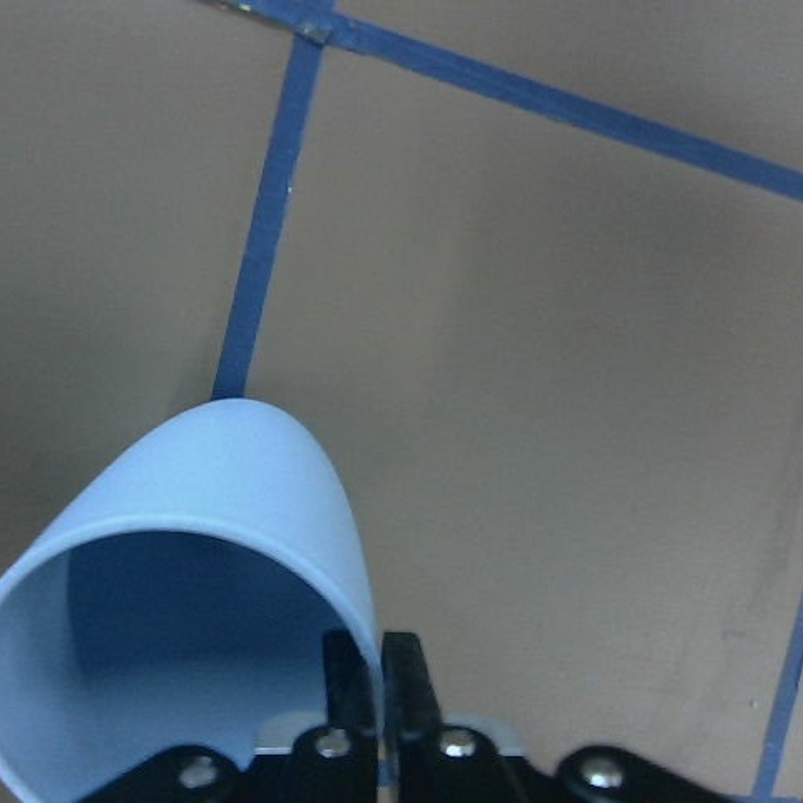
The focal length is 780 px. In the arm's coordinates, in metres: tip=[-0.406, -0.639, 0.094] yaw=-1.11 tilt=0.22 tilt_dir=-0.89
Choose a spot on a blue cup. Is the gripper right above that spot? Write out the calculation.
Blue cup: pixel (209, 552)
Where the gripper would land: (318, 607)
Offset right in the picture ~ -0.026 m
Offset up in the picture ~ 0.007 m
Picture right, in the arm's axes = (cos(yaw), sin(yaw)) = (cos(-1.11), sin(-1.11)) = (0.445, -0.896)
Picture up, in the arm's axes = (-sin(yaw), cos(yaw)) = (0.896, 0.445)
Move = offset right * picture right + offset up * picture up = -0.026 * (0.445, -0.896) + 0.007 * (0.896, 0.445) = (-0.005, 0.026) m
New position = tip + move = (-0.406, -0.639) + (-0.005, 0.026) = (-0.411, -0.613) m
Distance to move = sqrt((-0.005)**2 + 0.026**2) = 0.026 m
Lined up (within 0.02 m)? 0.026 >= 0.02, so no
